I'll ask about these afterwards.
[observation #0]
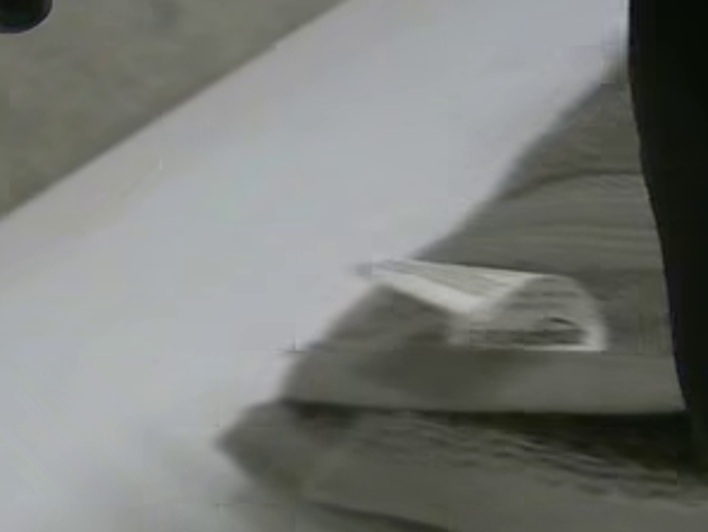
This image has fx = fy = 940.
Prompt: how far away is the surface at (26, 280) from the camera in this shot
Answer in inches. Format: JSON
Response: {"result_in": 22.5}

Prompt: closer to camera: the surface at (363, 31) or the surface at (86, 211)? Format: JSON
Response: {"result": "surface at (86, 211)"}

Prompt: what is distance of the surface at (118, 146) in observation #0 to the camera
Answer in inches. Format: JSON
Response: {"result_in": 28.8}

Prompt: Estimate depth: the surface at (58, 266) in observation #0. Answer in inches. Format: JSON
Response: {"result_in": 22.5}

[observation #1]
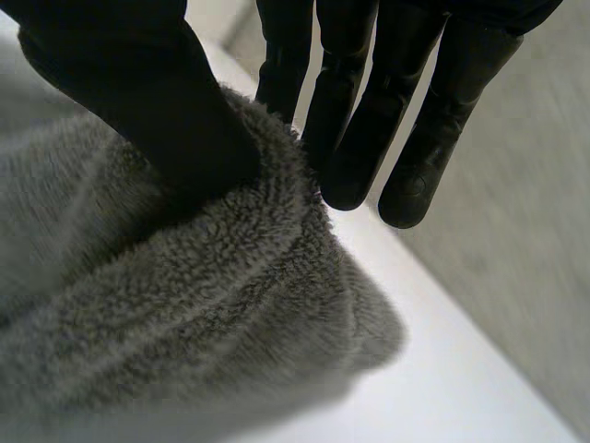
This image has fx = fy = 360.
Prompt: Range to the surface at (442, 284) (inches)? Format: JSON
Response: {"result_in": 25.1}

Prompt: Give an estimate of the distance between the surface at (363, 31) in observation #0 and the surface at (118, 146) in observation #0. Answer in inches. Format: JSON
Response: {"result_in": 8.5}

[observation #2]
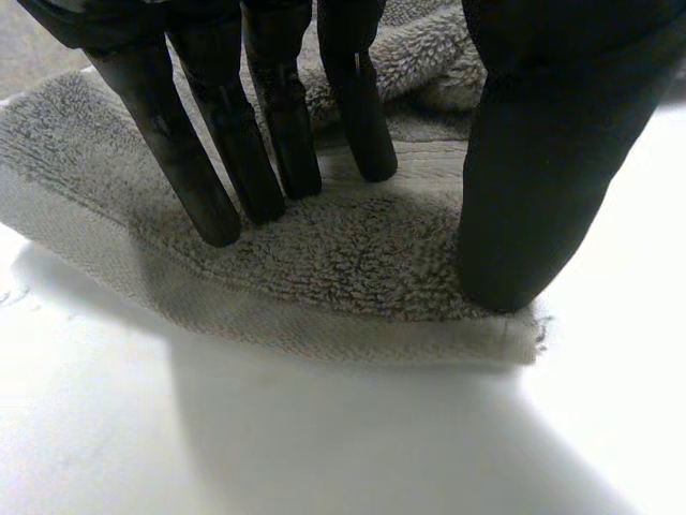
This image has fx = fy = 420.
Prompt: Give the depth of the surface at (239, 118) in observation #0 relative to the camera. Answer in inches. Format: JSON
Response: {"result_in": 27.1}

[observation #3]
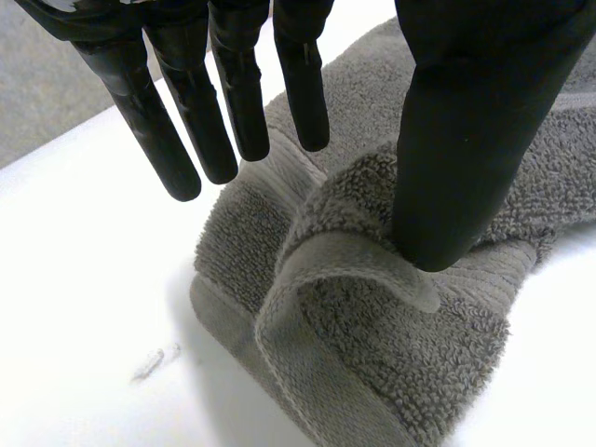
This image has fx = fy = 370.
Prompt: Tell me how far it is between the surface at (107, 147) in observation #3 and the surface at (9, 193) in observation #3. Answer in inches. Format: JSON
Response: {"result_in": 5.8}

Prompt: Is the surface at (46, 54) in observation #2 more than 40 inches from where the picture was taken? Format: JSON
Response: {"result": false}

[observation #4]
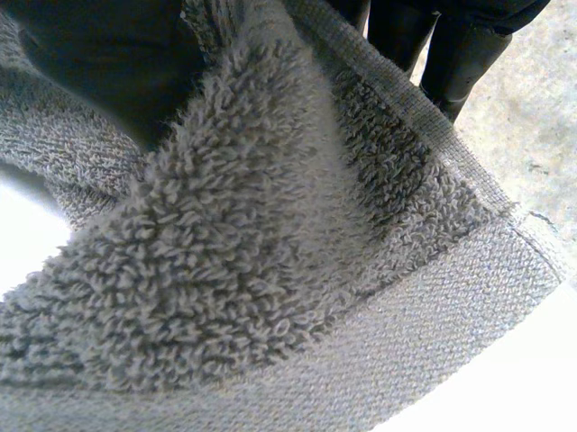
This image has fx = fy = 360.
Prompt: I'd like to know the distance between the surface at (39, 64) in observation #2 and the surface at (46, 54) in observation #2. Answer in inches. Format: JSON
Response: {"result_in": 0.7}

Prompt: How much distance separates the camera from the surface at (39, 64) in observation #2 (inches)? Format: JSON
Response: {"result_in": 22.8}

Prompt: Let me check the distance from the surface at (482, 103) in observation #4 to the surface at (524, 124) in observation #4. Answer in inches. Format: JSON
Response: {"result_in": 2.7}

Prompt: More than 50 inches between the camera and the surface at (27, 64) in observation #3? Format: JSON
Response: {"result": false}

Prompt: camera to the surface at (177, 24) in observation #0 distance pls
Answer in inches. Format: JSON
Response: {"result_in": 29.9}

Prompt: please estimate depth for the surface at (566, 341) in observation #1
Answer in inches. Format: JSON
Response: {"result_in": 21.3}

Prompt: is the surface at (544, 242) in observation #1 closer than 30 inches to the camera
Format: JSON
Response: {"result": true}

